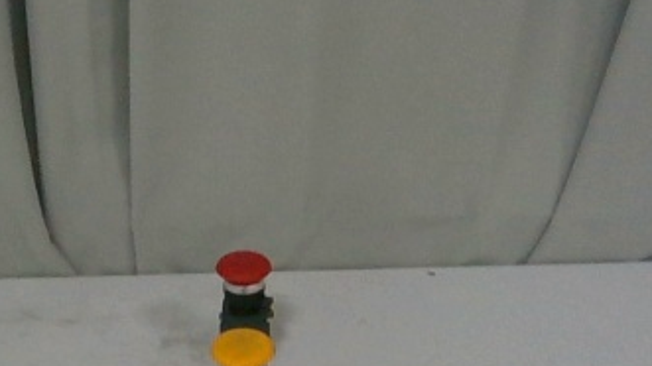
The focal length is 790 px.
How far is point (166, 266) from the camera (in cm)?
66.2
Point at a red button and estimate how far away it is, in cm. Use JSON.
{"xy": [241, 266], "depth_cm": 53.6}
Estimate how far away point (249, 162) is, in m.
0.593
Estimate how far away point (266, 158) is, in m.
0.591
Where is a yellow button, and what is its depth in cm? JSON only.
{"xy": [241, 349], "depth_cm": 45.6}
